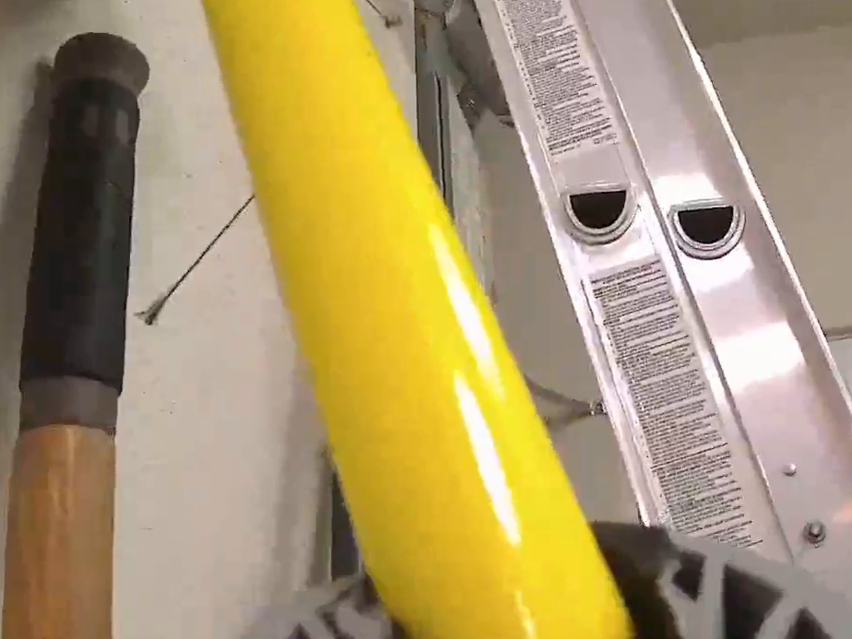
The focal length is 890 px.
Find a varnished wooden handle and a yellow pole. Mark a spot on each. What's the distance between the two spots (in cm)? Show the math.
Varnished wooden handle: pixel (61, 490), depth ≈ 28.6 cm
Yellow pole: pixel (479, 547), depth ≈ 9.6 cm
Gap across the image ≈ 16.2 cm
Depth gap = 28.6 - 9.6 = 19.0 cm
Distance = sqrt(gap across the image^2 + depth gap^2) = sqrt(16.2^2 + 19.0^2) = 25.0 cm
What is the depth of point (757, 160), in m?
3.045
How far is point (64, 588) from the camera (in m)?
0.273
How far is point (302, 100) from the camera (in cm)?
11.8
